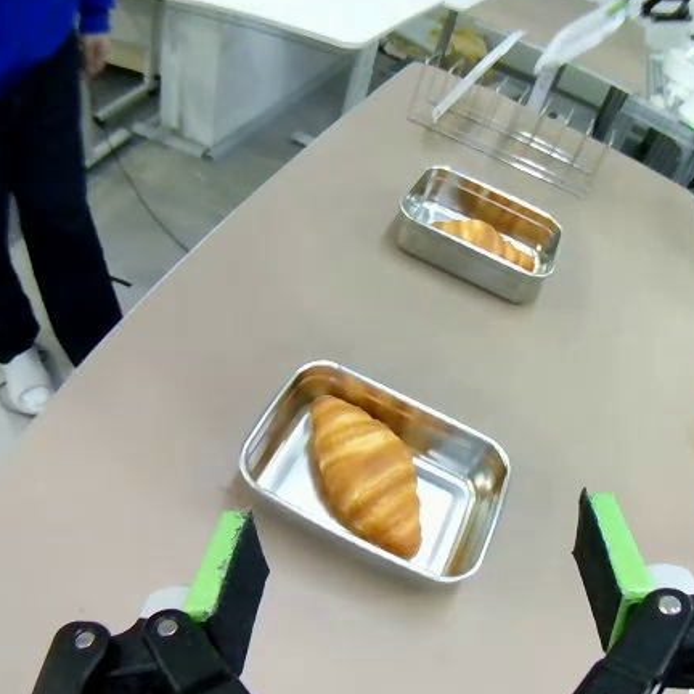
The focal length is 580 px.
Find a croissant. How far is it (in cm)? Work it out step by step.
Location: (365, 465)
Edge pixels: (321, 486), (414, 467)
Span in pixels = √((414 − 321)² + (486 − 467)²) = 95 px
True span ≈ 7.2 cm
Depth = focal length × true span ÷ span in pixels = 580 × 7.2 ÷ 95 = 44.0 cm
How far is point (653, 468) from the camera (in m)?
0.552
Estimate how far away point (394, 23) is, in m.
1.143
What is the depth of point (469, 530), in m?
0.449
